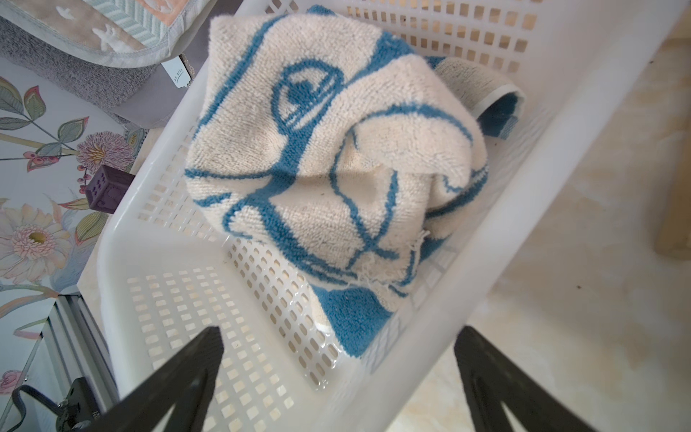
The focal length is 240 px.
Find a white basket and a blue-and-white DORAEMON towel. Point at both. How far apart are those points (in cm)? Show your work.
White basket: at (183, 278), depth ~ 25.6 cm
Blue-and-white DORAEMON towel: at (337, 159), depth ~ 12.4 cm
Difference across the image ~ 18.7 cm
Depth difference = 25.6 - 12.4 = 13.2 cm
Straight-line distance = sqrt(difference across the image**2 + depth difference**2) = sqrt(18.7**2 + 13.2**2) = 22.9 cm
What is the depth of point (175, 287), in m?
0.244
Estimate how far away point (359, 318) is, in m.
0.157
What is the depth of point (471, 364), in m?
0.086
